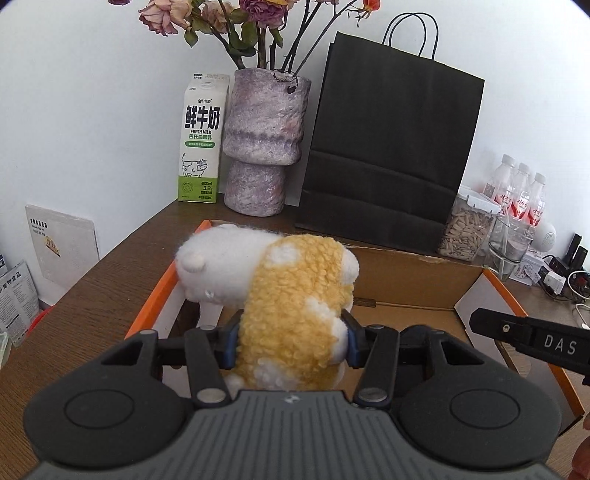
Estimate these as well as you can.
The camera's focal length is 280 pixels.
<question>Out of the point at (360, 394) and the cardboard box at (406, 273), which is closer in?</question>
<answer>the point at (360, 394)</answer>
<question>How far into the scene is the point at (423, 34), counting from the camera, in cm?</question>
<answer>around 36.1 centimeters</answer>
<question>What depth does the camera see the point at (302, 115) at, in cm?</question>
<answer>around 41.0 centimeters</answer>
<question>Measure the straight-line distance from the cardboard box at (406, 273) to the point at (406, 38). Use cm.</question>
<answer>around 43.4 centimeters</answer>
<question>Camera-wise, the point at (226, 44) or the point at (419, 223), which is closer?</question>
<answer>the point at (226, 44)</answer>
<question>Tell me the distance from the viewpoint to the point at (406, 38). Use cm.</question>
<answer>around 37.0 centimeters</answer>
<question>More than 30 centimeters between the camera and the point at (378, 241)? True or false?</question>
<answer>true</answer>
